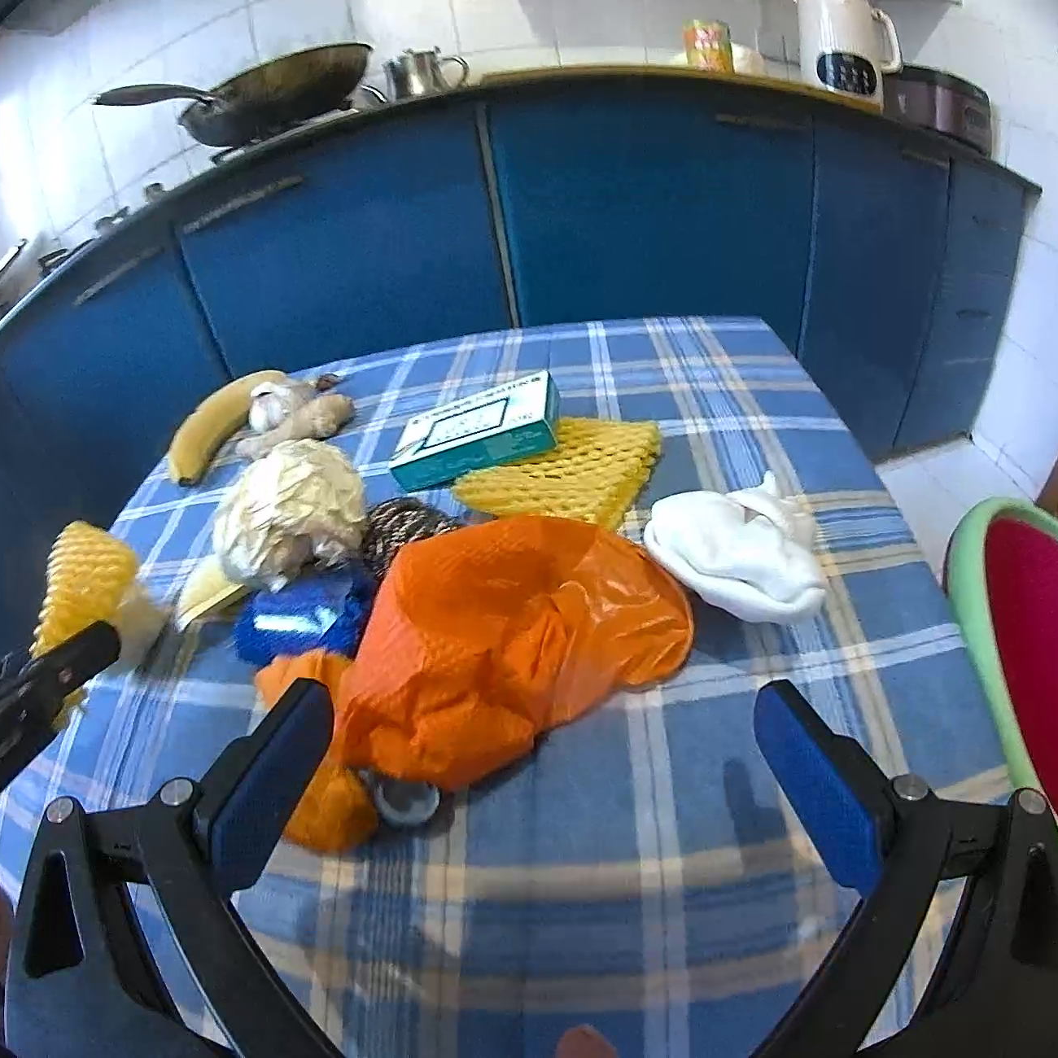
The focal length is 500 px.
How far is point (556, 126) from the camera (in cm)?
42.7
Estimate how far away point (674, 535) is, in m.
0.165
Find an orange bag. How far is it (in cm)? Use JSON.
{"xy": [500, 630], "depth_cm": 15.3}
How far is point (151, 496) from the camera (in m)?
0.322
